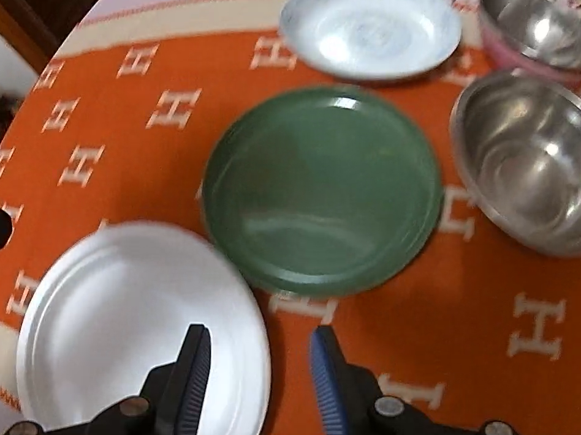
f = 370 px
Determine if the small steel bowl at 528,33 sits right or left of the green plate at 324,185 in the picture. right
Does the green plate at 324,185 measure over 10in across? no
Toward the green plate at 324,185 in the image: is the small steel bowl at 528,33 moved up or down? down
